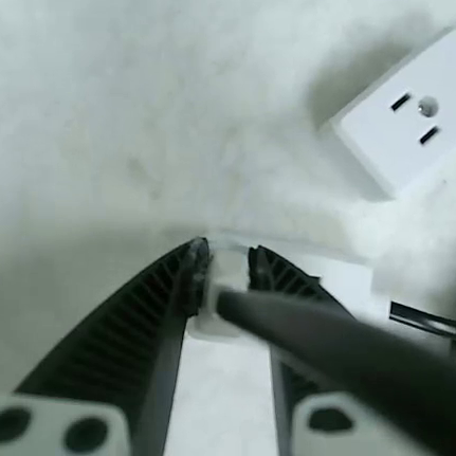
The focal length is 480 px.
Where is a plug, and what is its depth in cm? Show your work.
Pixel: (402, 127)
Endpoints: (384, 75), (449, 155)
Size in the image = sqrt((449 - 384)**2 + (155 - 75)**2) = 103 px
Real size ~ 2.9 cm
Depth = focal length * real size / size in the image = 480 * 2.9 / 103 = 13.5 cm
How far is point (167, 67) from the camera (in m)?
0.141
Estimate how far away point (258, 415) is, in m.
0.140
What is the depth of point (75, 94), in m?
0.140
